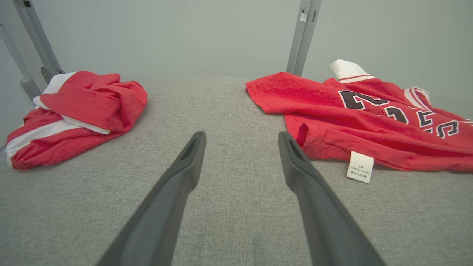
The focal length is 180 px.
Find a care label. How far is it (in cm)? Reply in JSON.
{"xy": [360, 167], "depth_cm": 20.4}
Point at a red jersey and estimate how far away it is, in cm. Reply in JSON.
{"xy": [332, 122], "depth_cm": 27.6}
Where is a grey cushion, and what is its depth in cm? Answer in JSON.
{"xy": [229, 206], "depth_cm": 17.6}
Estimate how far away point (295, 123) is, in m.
0.27
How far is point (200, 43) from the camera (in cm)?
68.2
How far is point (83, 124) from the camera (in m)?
0.21
